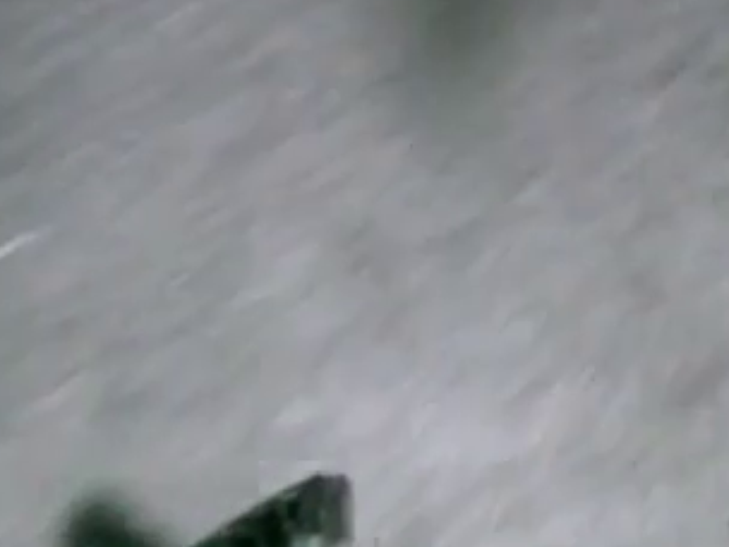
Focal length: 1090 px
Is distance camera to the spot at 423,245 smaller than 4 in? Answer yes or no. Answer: no
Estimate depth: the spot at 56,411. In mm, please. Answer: 185 mm
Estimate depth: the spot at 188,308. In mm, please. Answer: 173 mm
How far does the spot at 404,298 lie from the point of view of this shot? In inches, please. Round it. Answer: 7 in
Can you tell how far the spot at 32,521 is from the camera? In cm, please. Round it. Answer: 20 cm
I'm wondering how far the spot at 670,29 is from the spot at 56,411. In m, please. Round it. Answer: 0.12 m
